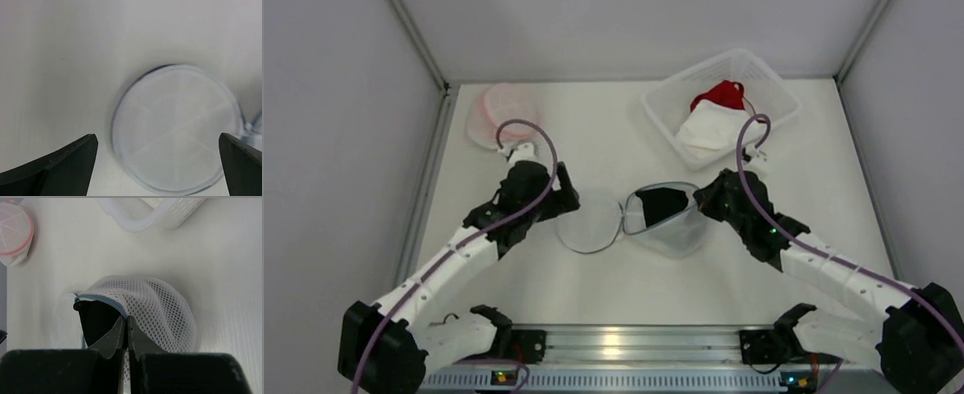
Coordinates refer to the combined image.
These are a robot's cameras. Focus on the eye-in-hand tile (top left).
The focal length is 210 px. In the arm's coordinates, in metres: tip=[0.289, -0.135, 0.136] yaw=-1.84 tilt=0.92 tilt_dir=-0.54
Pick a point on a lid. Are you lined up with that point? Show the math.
Lid: pixel (175, 127)
Going straight down, the gripper lands at: (126, 127)
Error right in the image ≈ 0.064 m
Error up in the image ≈ -0.002 m
Image right, in the arm's axes = (cos(yaw), sin(yaw)) = (cos(-1.84), sin(-1.84)) = (-0.266, -0.964)
Image up, in the arm's axes = (-sin(yaw), cos(yaw)) = (0.964, -0.266)
Move = error right * image right + error up * image up = 0.064 * (-0.266, -0.964) + (-0.002) * (0.964, -0.266) = (-0.019, -0.061) m
New position = tip + move = (0.289, -0.135) + (-0.019, -0.061) = (0.270, -0.196) m
Distance to move = sqrt((-0.019)^2 + (-0.061)^2) = 0.064 m
Lined up (within 0.02 m)? 0.064 >= 0.02, so no
